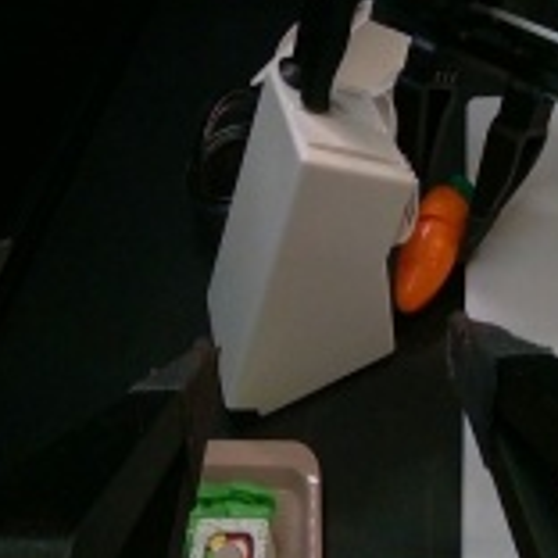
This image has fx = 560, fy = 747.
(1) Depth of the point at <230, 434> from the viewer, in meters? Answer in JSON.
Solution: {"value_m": 0.347}
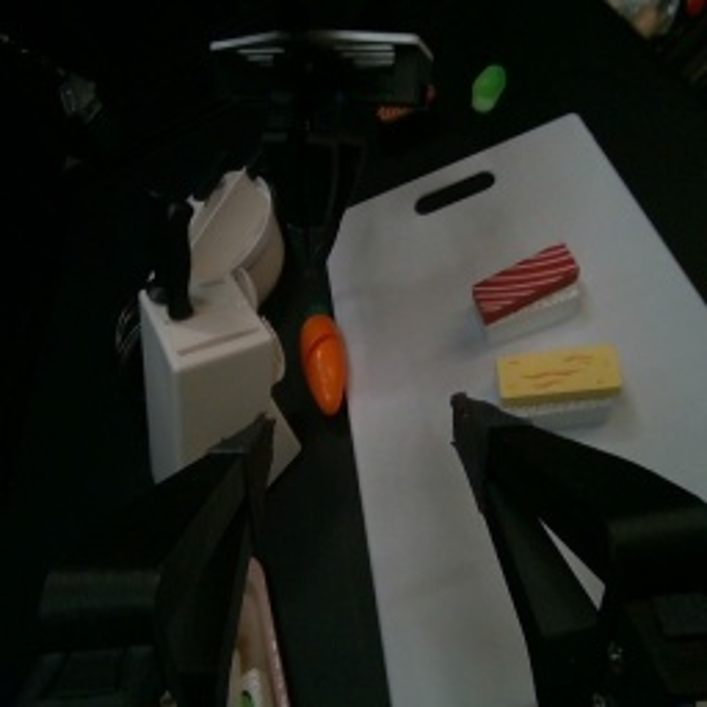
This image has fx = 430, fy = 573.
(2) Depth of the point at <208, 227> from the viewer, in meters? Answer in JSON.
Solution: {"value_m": 0.418}
